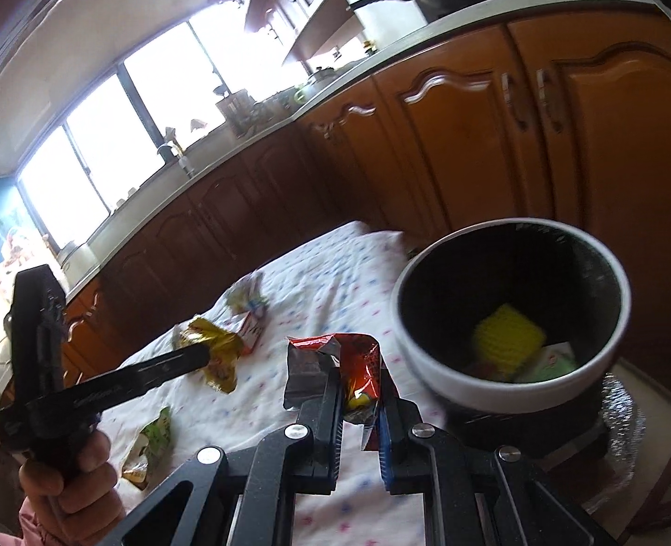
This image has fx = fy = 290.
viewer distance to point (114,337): 1.1 metres
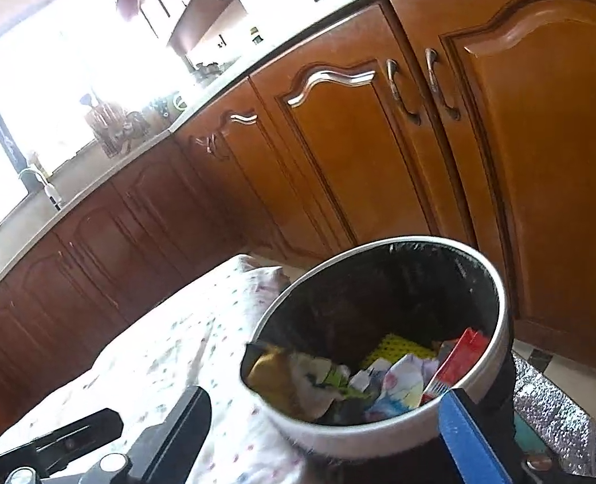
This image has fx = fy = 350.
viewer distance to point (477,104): 0.4 metres
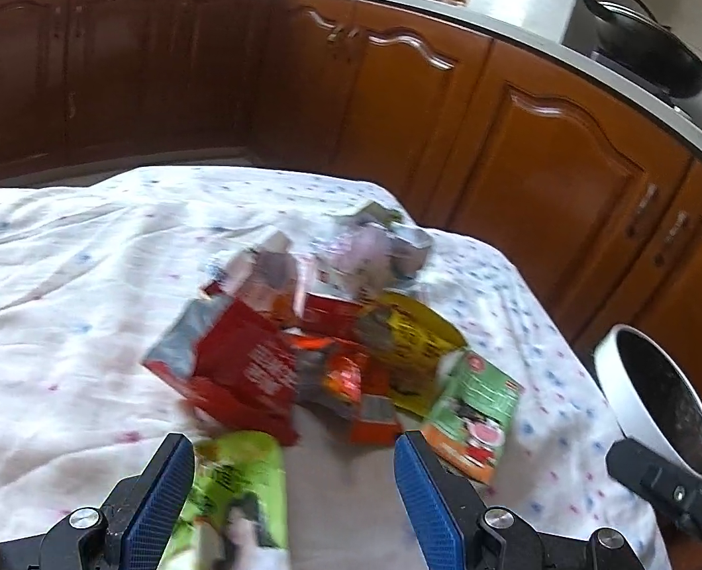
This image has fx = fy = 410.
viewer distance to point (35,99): 0.9 metres
